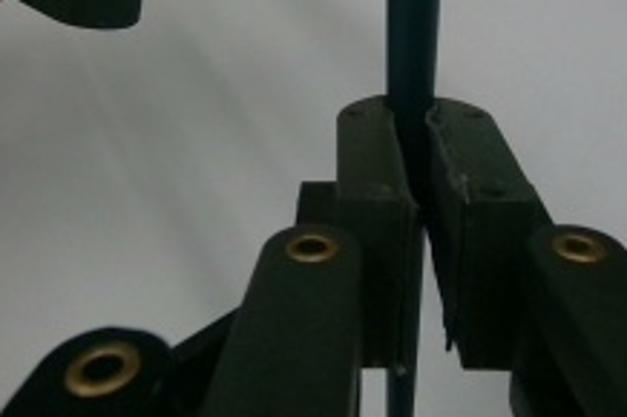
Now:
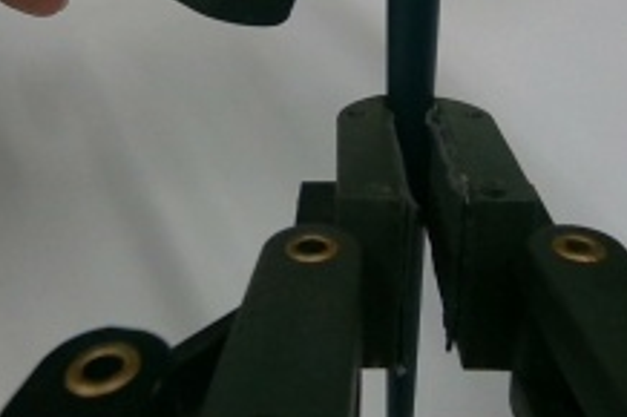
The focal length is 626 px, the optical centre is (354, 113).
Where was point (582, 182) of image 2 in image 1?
[535, 130]
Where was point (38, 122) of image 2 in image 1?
[9, 100]
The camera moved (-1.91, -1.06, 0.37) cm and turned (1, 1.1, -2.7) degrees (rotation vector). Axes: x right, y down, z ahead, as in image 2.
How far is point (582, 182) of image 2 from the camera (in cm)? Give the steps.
Same point in image 1: (535, 130)
Lens distortion: small
Without the rotation = (535, 130) rotated by (-1, -1.1, 2.7) degrees = (521, 149)
Parallax in x = 521 − 582 = -61 px
Pixels from centre = 521 − 354 = 167 px
Depth = (focal length × move right − pixels from centre × move ahead) ÷ parallax = (626 × (-1.91) − 167 × 0.37) ÷ (-61) = (-1195.66 − 61.79) ÷ (-61) = -1257.45 ÷ (-61) = 20.6 cm
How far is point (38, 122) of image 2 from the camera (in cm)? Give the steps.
Same point in image 1: (9, 100)
Lens distortion: small
Without the rotation = (9, 100) rotated by (-1, -1.1, 2.7) degrees = (-6, 94)
Parallax in x = -6 − 38 = -44 px
Pixels from centre = -6 − 354 = -360 px
Depth = (focal length × move right − pixels from centre × move ahead) ÷ parallax = (626 × (-1.91) − (-360) × 0.37) ÷ (-44) = (-1195.66 − (-133.2)) ÷ (-44) = -1062.46 ÷ (-44) = 24.1 cm
